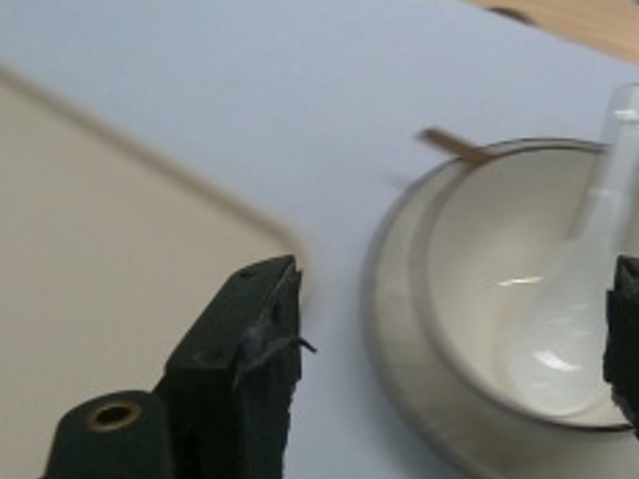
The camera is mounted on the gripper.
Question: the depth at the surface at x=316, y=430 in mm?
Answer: approx. 254 mm

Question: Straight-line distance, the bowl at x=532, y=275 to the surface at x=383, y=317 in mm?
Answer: approx. 64 mm

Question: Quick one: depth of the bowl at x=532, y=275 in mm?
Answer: approx. 236 mm

